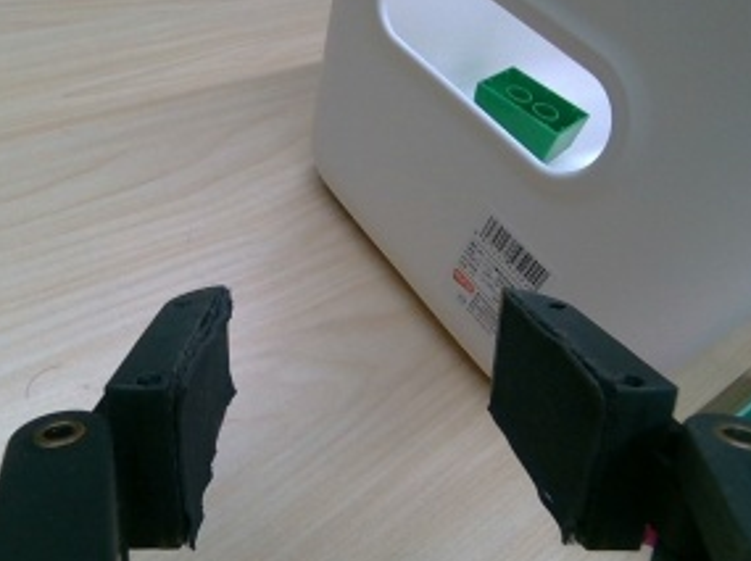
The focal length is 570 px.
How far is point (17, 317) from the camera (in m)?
0.191
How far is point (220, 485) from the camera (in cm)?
16.8
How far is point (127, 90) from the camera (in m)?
0.273
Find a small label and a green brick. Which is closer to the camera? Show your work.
Small label: pixel (496, 264), depth ≈ 16.8 cm
Green brick: pixel (530, 111), depth ≈ 26.8 cm
Depths: 16.8 < 26.8
Answer: small label
